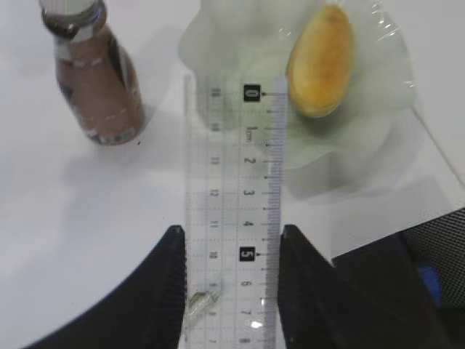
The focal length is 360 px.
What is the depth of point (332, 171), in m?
0.346
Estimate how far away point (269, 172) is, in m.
0.115
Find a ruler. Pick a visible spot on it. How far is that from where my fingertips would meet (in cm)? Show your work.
Where the fingertips would meet: at (230, 235), depth ≈ 12.1 cm
Ruler: at (235, 118), depth ≈ 11.1 cm
Ahead = object depth − fingertip depth = 11.1 − 12.1 = -1.0 cm
Right of the fingertips ≈ 0.2 cm
Down from the fingertips ≈ -3.9 cm
Total distance = √(ahead² + right² + down²) = √((-1.0)² + 0.2² + (-3.9)²) = 4.0 cm
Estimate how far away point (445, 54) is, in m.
0.415
